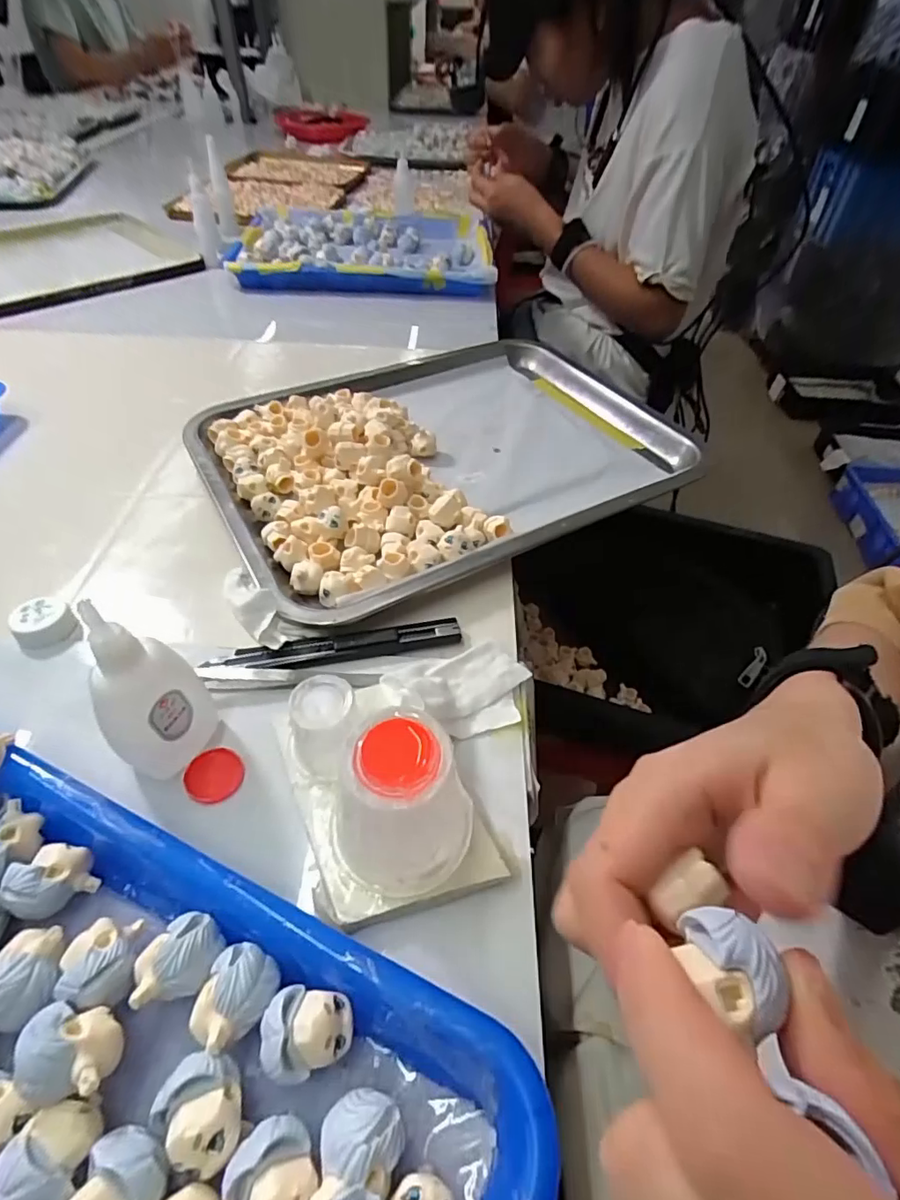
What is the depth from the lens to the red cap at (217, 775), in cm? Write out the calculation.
Opposite edges: (182, 776), (244, 775)
True span across the line of sight ≈ 2.9 cm
Span in the image = √((244 - 182)² + (776 - 775)²) = 62 px
Focal length ≈ 550 px
Depth = focal length × true span / span in the image = 550 × 2.9 / 62 = 25.7 cm
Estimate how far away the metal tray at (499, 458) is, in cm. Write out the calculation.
Opposite edges: (247, 572), (644, 408)
True span across the line of sight ≈ 33.4 cm
Span in the image = √((644 - 247)² + (572 - 408)²) = 430 px
Depth = focal length × true span / span in the image = 550 × 33.4 / 430 = 42.7 cm
